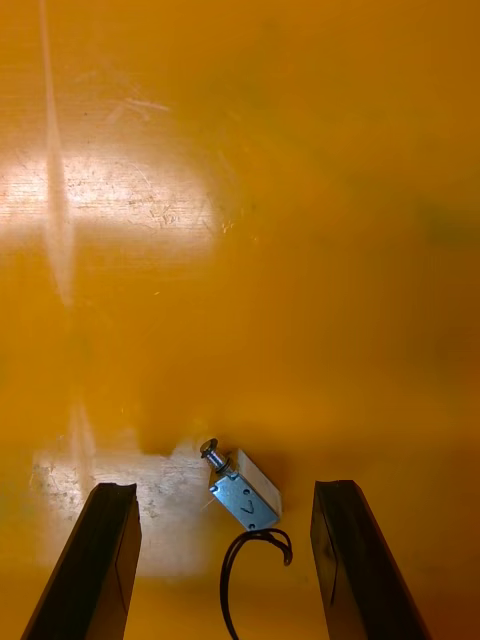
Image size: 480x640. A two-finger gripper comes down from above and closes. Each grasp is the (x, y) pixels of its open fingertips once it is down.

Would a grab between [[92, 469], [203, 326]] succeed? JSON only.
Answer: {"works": false, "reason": "misses"}

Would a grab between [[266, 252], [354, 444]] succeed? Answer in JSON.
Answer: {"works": false, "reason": "misses"}

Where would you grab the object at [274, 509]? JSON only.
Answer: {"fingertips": [[195, 504], [283, 441]]}

